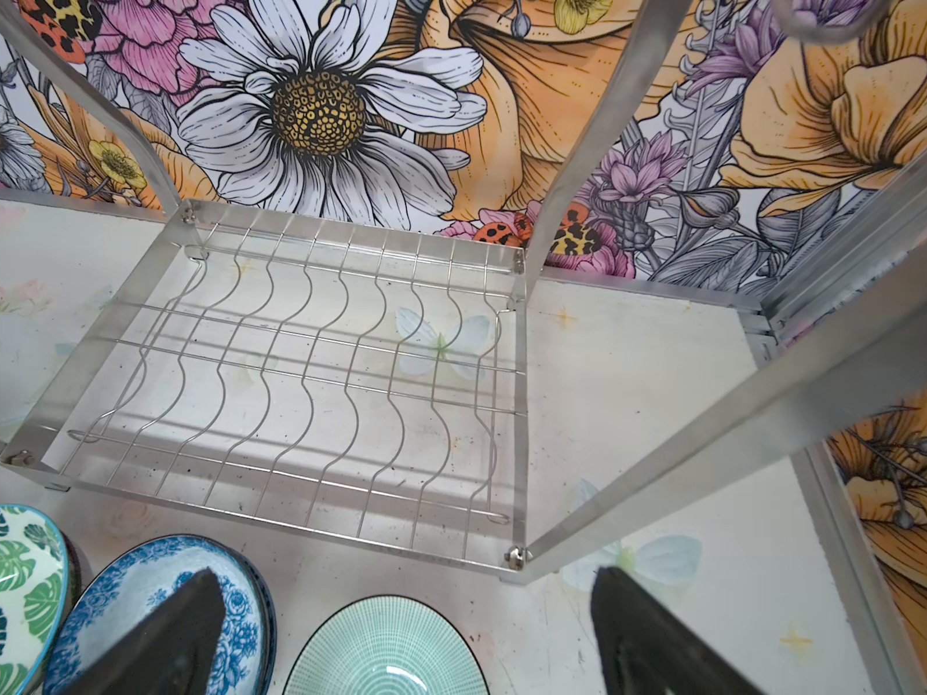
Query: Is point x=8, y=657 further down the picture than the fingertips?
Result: yes
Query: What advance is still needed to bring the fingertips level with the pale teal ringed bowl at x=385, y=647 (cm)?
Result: ~7.7 cm
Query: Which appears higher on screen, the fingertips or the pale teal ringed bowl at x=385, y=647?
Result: the fingertips
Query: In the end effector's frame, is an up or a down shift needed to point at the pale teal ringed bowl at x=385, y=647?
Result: down
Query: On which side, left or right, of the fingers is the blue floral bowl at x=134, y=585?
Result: left
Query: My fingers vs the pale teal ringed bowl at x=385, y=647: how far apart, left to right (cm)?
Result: 1.1 cm left
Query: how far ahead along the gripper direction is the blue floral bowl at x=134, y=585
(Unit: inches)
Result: ~4.0 in
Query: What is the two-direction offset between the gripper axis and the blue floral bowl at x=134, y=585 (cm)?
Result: 16.9 cm left; 13.5 cm down
